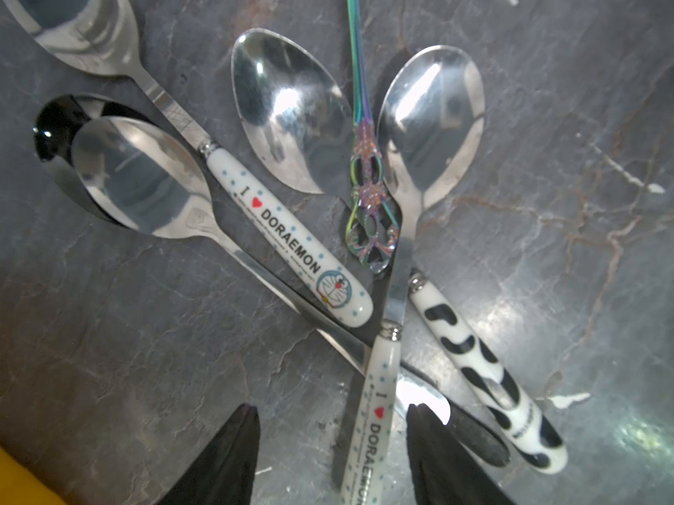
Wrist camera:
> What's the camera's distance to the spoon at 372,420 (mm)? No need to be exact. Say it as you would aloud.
One hundred five millimetres
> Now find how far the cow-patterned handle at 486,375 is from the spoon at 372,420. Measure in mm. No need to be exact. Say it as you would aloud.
Forty-five millimetres
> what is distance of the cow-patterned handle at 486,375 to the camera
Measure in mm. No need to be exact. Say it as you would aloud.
One hundred six millimetres
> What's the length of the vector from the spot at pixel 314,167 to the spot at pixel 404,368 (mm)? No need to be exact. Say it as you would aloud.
Eighty-six millimetres
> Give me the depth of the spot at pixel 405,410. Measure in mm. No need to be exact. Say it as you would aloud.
One hundred nineteen millimetres
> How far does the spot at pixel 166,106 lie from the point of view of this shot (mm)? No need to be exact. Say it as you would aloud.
One hundred eleven millimetres
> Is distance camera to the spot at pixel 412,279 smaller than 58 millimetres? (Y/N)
N
